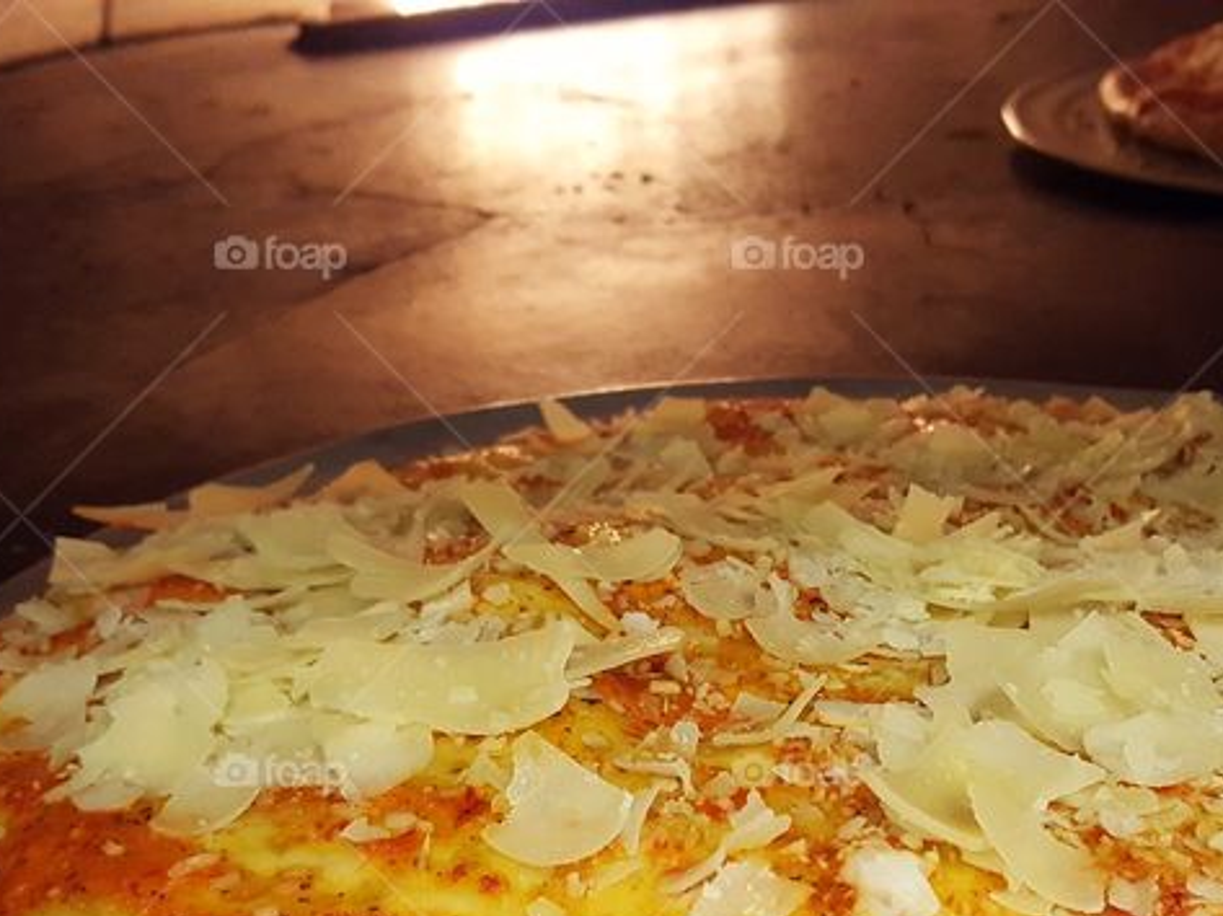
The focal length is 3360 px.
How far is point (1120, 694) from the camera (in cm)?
61.9
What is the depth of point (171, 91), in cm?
109.8
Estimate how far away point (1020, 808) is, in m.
0.59
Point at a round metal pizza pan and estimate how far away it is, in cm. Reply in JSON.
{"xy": [1151, 164], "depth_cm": 106.7}
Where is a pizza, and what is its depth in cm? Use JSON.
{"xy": [823, 780], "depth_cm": 60.6}
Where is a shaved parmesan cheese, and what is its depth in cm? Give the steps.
Location: (448, 681)
Endpoints: (308, 684), (564, 676)
Size in the image = sqrt((564 - 308)**2 + (684 - 676)**2) = 256 px
Physical size ~ 4.8 cm
Distance = focal length * physical size / size in the image = 3360 * 4.8 / 256 = 63.0 cm
